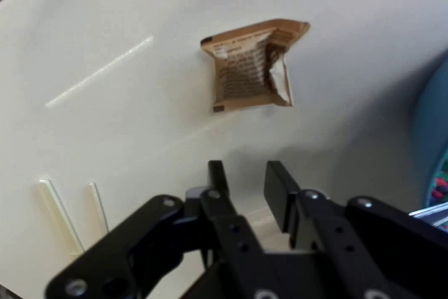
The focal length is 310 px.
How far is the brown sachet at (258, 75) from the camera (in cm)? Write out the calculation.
Physical size ~ 4.6 cm
Opposite edges: (254, 23), (261, 105)
Size in the image = sqrt((261 - 254)**2 + (105 - 23)**2) = 82 px
Depth = focal length * physical size / size in the image = 310 * 4.6 / 82 = 17.4 cm
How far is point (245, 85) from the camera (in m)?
0.18
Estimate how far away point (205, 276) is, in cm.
8.7
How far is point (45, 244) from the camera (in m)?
0.28
